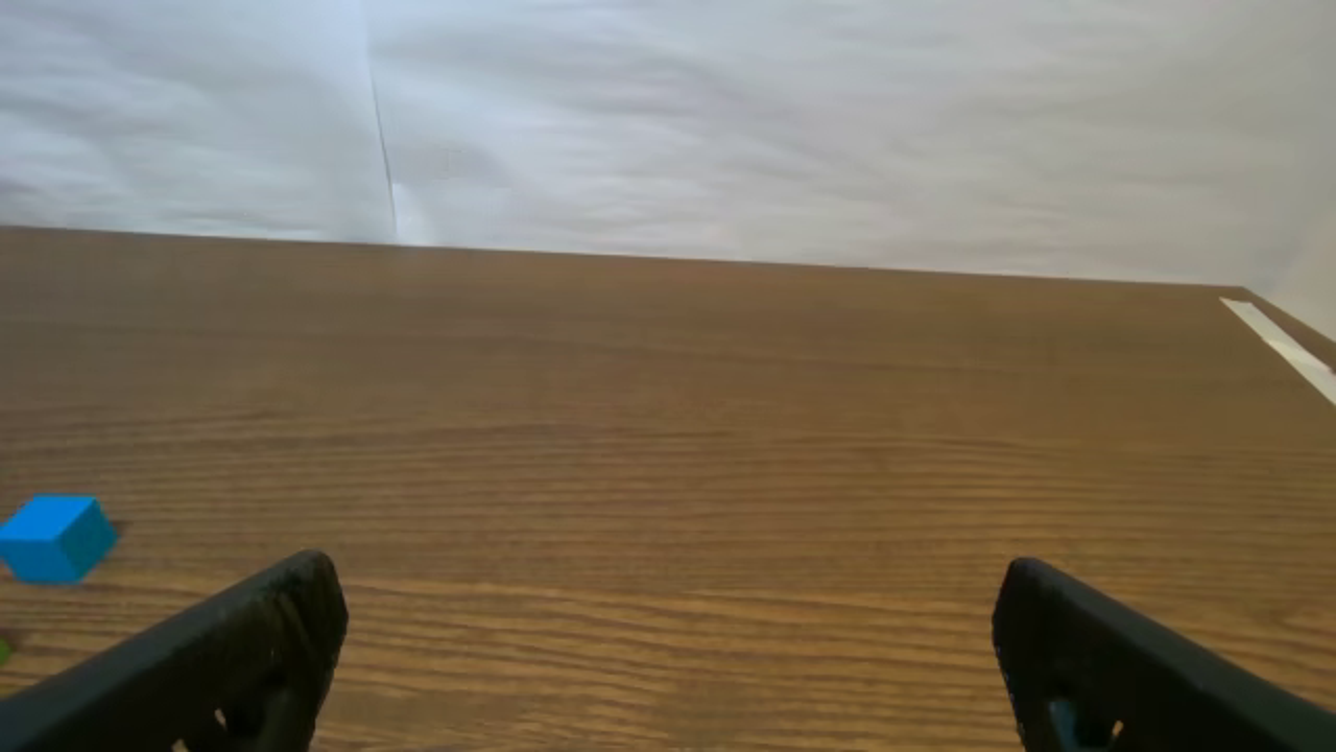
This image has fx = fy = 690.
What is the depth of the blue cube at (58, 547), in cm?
30.1
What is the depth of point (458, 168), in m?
0.597
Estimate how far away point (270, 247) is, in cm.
61.8
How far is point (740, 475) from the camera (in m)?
0.388
